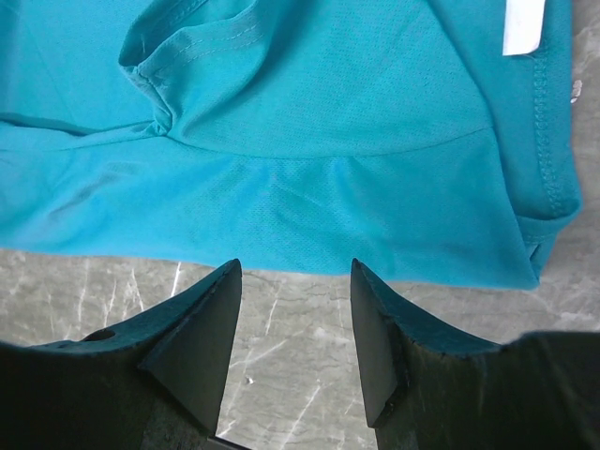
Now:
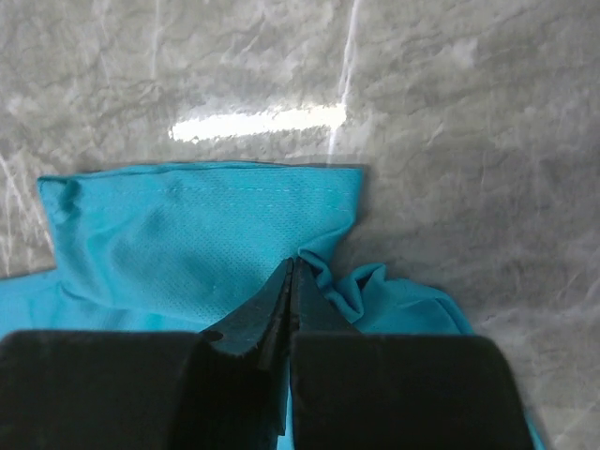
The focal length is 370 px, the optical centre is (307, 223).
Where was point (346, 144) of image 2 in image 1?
out of view
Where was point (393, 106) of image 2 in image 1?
out of view
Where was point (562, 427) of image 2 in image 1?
out of view
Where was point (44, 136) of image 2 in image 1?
out of view
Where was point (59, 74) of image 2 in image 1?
out of view
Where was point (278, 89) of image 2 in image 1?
out of view
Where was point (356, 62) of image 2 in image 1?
out of view
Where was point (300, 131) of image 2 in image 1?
out of view
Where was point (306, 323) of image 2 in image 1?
on the gripper
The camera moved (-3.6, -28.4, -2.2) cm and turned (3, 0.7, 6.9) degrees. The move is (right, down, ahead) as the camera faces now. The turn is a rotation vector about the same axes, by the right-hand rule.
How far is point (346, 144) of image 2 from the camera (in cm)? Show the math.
Match in image 1: out of view, so can't triangulate
Depth by eye ≈ 13.2 cm
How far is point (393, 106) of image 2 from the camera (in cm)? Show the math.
Match in image 1: out of view, so can't triangulate
Depth by eye ≈ 12.3 cm
